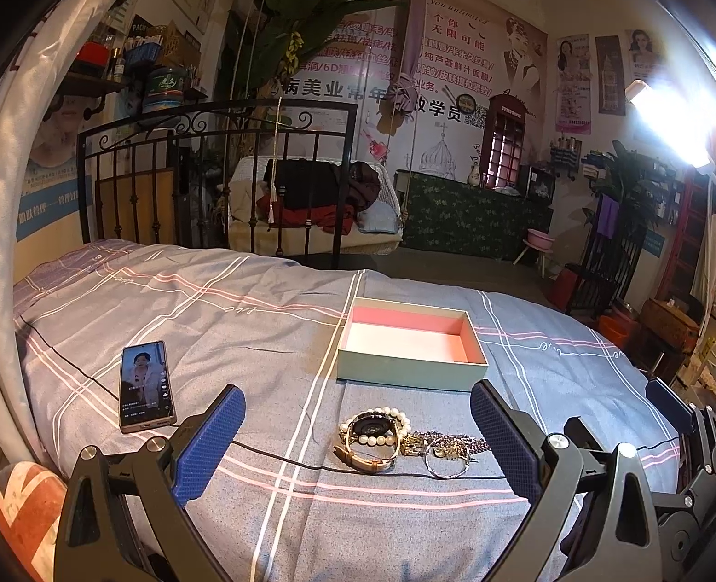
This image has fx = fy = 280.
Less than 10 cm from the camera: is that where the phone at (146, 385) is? Nope.
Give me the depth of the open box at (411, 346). 44.7 cm.
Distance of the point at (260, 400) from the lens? 30.2 cm.
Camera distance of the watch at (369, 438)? 26.7 cm.
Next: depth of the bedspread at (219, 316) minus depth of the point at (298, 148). -199.9 cm.
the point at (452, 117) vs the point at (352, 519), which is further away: The point at (452, 117).
